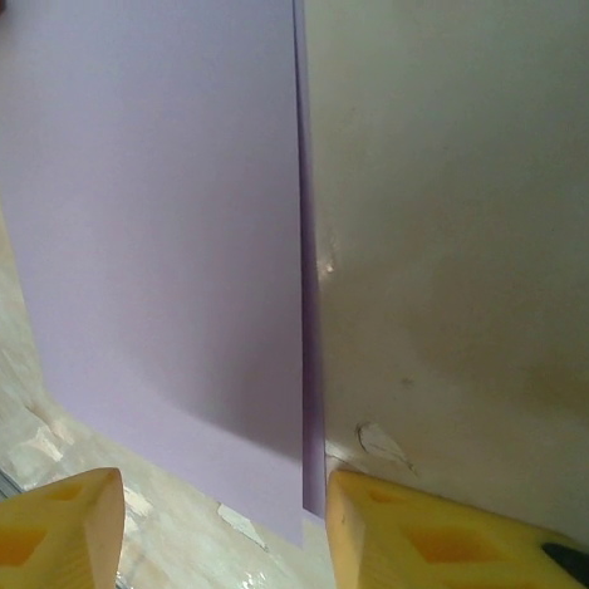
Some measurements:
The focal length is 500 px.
Measured from the camera, the purple paper at (141, 131) is 0.089 m away.
In this image, the purple paper at (141, 131) sits on the gripper's left.
From the hand camera's perspective, the purple paper at (141, 131) is offset from the gripper centerline by 0.062 m up.
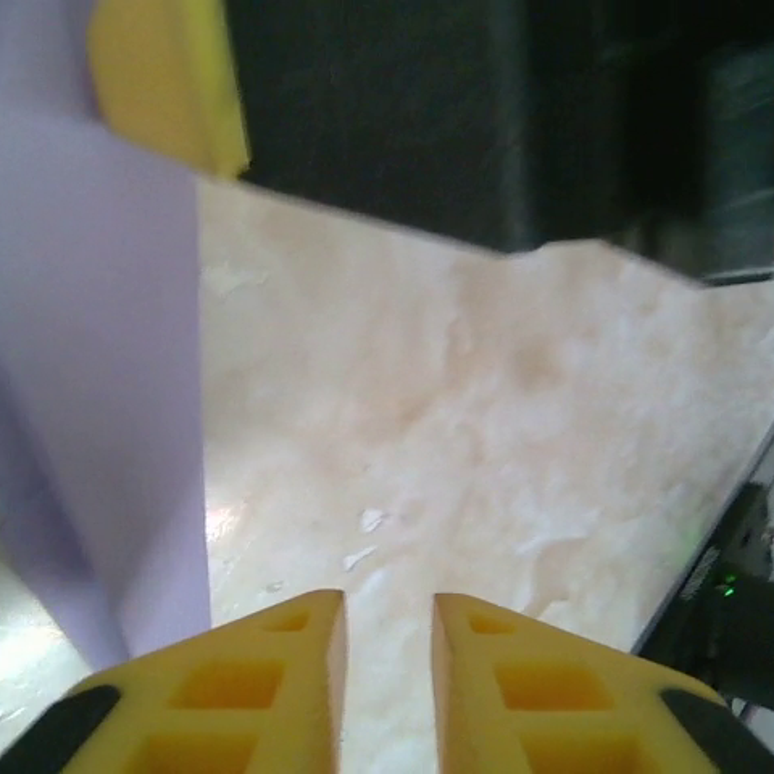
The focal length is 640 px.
Measured from the camera, the small white fleck at (350, 560) is 0.163 m away.
